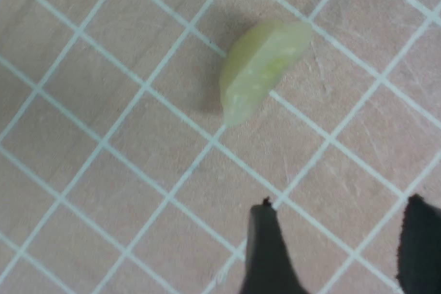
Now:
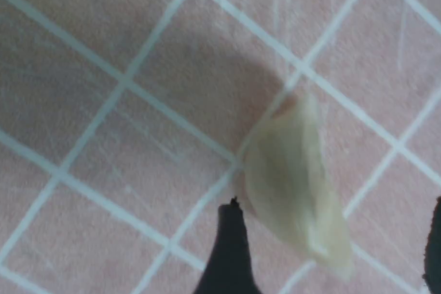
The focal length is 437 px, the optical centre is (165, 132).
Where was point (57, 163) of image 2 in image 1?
[435, 12]
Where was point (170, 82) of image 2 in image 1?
out of view
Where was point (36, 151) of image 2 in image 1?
[422, 2]
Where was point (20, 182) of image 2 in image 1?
[408, 24]
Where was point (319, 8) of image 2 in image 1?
out of view
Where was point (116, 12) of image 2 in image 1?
out of view
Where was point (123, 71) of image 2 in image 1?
out of view
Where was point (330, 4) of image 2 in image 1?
out of view
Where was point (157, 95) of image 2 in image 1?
out of view
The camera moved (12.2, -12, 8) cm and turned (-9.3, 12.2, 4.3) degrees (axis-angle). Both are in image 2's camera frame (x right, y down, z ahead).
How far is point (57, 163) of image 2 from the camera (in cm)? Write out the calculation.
Same point in image 1: (435, 12)
Lens distortion: small
Without the rotation = (435, 12) rotated by (9.3, -12.2, -4.3) degrees = (320, -68)
Parallax in x = 320 - 57 = 263 px
Pixels from centre = 320 - 165 = 155 px
Depth = (focal length · move right - pixels from centre · move ahead) / parallax = (437 · 12.2 - 155 · 8) / 263 = (5331.4 - 1240) / 263 = 4091.4 / 263 = 15.6 cm
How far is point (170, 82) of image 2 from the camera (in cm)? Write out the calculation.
Same point in image 1: out of view, so can't triangulate
Depth ≈ 15.6 cm
